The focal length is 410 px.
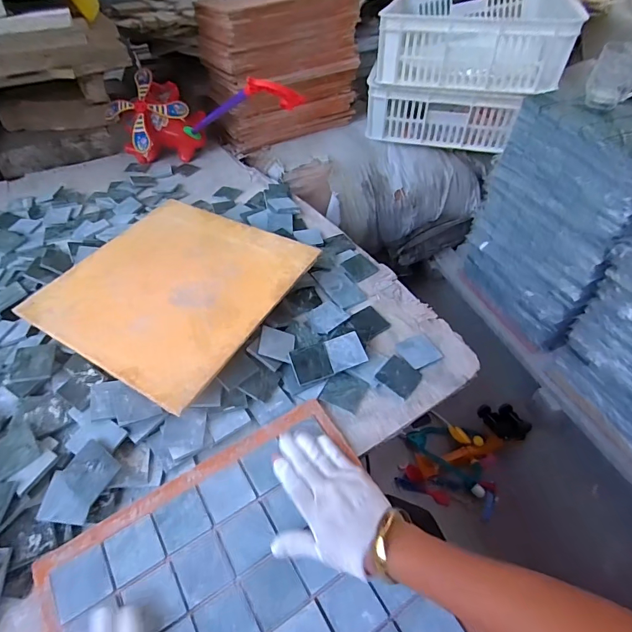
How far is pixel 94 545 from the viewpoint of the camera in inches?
16.52

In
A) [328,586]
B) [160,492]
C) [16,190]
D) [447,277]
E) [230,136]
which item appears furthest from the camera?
[447,277]

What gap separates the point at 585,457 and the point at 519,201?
2.000 ft

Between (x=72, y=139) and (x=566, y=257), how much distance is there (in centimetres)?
119.6

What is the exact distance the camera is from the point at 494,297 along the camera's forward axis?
116.0cm

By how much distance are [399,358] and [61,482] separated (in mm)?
436

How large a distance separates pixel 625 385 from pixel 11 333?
1.173 m

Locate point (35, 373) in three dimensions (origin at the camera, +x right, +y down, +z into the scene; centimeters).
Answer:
(-37.5, 7.6, 53.1)

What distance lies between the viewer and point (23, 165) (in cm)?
97.1

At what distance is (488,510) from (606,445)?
0.984 ft

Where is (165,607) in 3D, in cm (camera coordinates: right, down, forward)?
(-14.4, 27.8, 39.0)

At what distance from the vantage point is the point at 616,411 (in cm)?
94.2

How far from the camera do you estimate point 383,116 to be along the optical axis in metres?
1.046

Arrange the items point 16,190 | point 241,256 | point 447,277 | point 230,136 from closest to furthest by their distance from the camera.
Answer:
1. point 241,256
2. point 16,190
3. point 230,136
4. point 447,277

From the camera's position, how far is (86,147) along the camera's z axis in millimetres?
1013

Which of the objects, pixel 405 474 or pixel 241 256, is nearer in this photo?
pixel 241 256

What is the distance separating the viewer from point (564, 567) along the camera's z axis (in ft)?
3.302

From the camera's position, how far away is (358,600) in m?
0.400

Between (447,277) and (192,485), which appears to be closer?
(192,485)

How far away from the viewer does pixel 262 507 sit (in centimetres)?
44.6

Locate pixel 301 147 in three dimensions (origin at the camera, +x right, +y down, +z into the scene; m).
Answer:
(-0.040, -0.454, 1.078)

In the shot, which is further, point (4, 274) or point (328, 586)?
point (4, 274)

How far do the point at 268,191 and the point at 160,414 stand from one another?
543 mm
